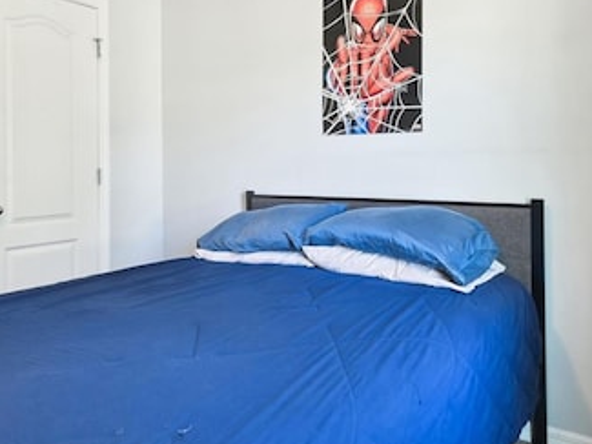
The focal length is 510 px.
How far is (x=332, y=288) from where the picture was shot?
74.1 inches

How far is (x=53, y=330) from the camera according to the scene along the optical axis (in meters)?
1.54

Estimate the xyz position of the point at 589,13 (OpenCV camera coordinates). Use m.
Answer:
(1.17, -0.83, 1.84)

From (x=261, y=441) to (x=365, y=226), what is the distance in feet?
4.12

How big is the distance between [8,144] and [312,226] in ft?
5.64

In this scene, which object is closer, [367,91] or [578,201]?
[578,201]

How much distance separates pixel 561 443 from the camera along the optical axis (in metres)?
2.11

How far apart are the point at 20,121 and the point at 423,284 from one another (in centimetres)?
231

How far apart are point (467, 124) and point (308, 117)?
35.6 inches

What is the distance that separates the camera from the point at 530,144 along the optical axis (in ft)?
6.70

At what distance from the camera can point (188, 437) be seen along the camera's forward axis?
91 centimetres

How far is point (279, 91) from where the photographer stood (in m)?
2.87

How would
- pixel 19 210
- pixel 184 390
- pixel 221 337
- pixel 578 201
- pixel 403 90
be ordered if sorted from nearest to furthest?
pixel 184 390, pixel 221 337, pixel 578 201, pixel 403 90, pixel 19 210

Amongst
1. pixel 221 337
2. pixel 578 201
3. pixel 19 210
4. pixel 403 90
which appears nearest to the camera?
pixel 221 337

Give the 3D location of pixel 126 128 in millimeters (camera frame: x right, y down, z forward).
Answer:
(-1075, -621, 3358)

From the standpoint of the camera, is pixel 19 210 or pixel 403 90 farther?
pixel 19 210

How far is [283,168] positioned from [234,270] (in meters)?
0.85

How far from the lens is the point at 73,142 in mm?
3104

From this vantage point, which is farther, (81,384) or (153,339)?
(153,339)

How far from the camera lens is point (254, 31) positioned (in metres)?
2.95

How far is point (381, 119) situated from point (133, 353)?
5.38 ft

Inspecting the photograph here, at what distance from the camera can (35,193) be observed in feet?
9.72

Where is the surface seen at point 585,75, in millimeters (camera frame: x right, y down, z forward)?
(1157, -584, 1876)
